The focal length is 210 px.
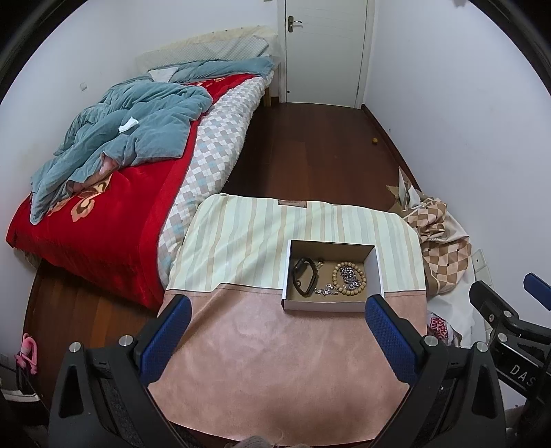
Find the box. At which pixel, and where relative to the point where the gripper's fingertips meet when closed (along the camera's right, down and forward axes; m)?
[332,281], offset (0.116, 0.064, 0.290)

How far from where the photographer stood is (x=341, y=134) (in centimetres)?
159.9

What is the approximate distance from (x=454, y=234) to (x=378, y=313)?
0.871m

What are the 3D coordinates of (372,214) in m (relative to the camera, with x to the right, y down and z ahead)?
(0.253, -0.051, 0.517)

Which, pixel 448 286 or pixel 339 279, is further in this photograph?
pixel 448 286

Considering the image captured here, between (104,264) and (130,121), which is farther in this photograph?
(130,121)

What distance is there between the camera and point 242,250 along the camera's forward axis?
0.460 meters

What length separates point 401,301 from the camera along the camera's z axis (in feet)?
1.262

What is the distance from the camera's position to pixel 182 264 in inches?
17.30

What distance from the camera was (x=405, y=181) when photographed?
90.2 centimetres

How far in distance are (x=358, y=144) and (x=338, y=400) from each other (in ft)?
5.588

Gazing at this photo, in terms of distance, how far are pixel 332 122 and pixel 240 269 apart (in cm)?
182.1

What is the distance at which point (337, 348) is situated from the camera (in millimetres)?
342

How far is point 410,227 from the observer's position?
1.558 feet

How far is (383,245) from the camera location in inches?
18.34

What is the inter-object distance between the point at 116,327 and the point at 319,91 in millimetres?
2607

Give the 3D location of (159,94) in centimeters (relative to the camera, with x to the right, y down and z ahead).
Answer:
(-56.9, -67.8, 74.4)

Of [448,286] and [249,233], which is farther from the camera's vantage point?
[448,286]
